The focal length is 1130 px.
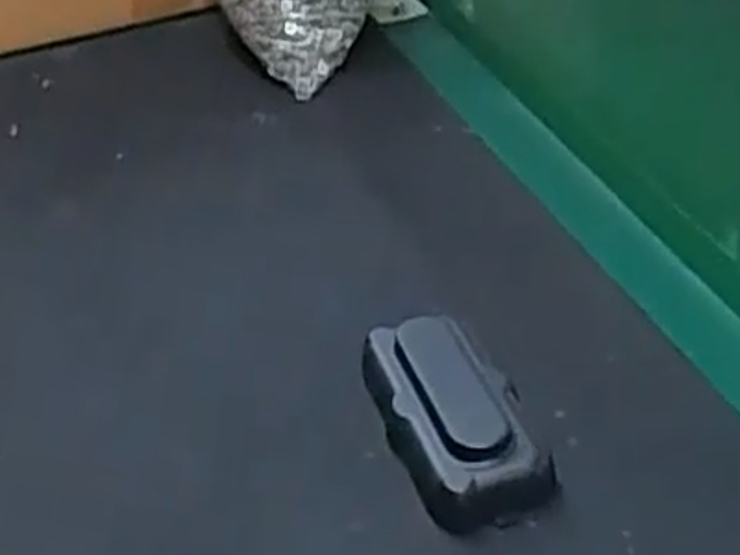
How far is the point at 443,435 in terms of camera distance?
42.7 centimetres

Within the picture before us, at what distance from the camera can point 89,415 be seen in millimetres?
504

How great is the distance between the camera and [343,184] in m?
0.658

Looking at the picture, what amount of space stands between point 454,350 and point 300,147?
0.267 meters

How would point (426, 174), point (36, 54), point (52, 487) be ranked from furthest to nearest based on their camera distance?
point (36, 54)
point (426, 174)
point (52, 487)

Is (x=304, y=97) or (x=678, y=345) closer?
(x=678, y=345)

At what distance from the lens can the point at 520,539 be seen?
41.5 cm

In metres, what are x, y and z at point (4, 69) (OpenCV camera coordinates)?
(-0.261, -0.149, 0.816)

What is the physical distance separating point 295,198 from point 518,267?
0.154m

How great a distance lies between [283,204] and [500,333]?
19.9 centimetres

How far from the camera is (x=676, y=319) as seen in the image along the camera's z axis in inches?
20.82

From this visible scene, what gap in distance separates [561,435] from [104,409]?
203 millimetres

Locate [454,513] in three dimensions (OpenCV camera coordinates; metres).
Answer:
(0.031, 0.087, 0.420)

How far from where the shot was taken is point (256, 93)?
0.754 m

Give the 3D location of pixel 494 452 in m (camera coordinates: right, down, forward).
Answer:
(0.047, 0.065, 0.422)

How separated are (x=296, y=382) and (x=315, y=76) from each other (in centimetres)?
27.3

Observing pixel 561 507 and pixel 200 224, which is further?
pixel 200 224

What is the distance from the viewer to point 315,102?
0.724 metres

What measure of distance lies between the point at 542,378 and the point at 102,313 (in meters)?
0.239

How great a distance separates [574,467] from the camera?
1.452 feet

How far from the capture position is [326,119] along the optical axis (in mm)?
713

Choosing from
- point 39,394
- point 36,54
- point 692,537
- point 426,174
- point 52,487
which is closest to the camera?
point 692,537

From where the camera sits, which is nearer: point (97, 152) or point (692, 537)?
point (692, 537)
